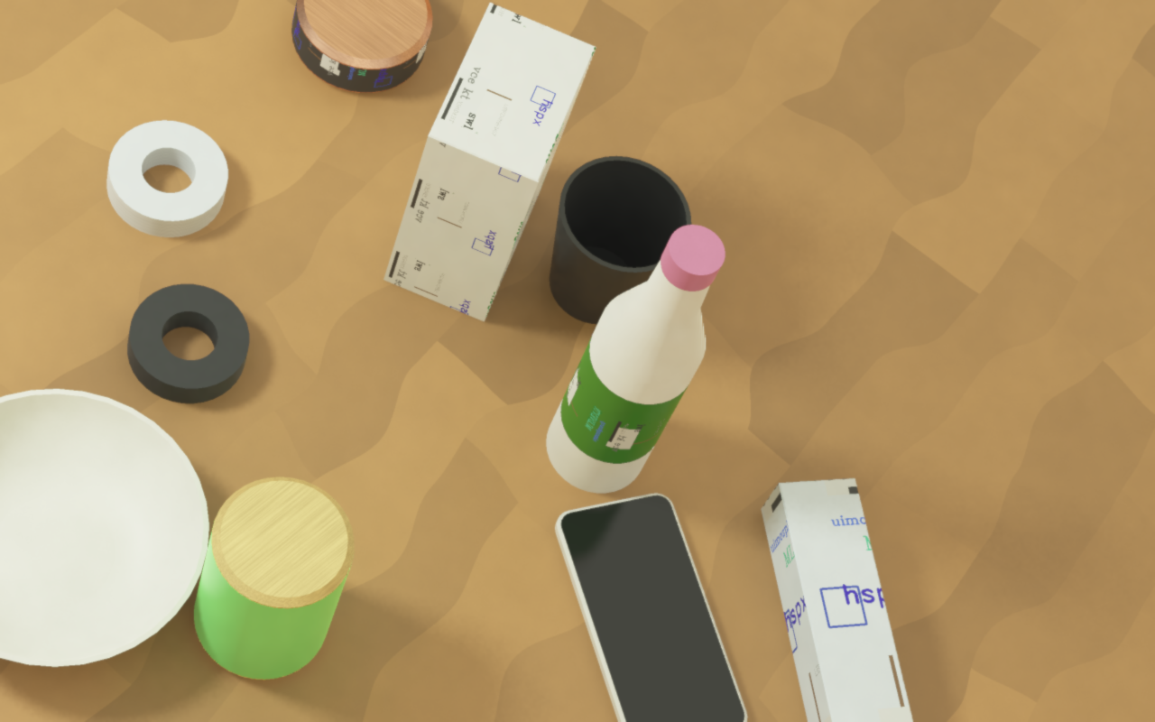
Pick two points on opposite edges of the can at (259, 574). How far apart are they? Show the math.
True size ≈ 7.1 cm
Opposite edges: (205, 561), (340, 595)
Size in pixels = √((340 - 205)² + (595 - 561)²) = 139 px
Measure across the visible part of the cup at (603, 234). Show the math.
True size ≈ 10.1 cm
Opposite edges: (555, 298), (655, 167)
Size in pixels = √((655 - 555)² + (298 - 167)²) = 165 px
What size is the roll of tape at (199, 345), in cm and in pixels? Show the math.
True size ≈ 6.7 cm
Opposite edges: (129, 334), (247, 353)
Size in pixels = √((247 - 129)² + (353 - 334)²) = 120 px
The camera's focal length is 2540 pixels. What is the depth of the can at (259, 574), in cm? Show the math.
Depth = focal length · true size / size in pixels = 2540 · 7.1 / 139 = 129.7 cm
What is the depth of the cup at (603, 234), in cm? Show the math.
Depth = focal length · true size / size in pixels = 2540 · 10.1 / 165 = 155.5 cm
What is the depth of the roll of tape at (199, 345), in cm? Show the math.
Depth = focal length · true size / size in pixels = 2540 · 6.7 / 120 = 141.8 cm
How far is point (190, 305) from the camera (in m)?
1.467
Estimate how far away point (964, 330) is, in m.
1.602
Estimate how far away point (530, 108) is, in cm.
141.2
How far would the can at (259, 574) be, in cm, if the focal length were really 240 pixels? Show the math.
Depth = focal length · true size / size in pixels = 240 · 7.1 / 139 = 12.3 cm
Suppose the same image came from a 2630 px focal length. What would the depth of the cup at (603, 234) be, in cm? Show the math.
Depth = focal length · true size / size in pixels = 2630 · 10.1 / 165 = 161.0 cm
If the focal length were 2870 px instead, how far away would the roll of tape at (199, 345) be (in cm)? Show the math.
Depth = focal length · true size / size in pixels = 2870 · 6.7 / 120 = 160.2 cm
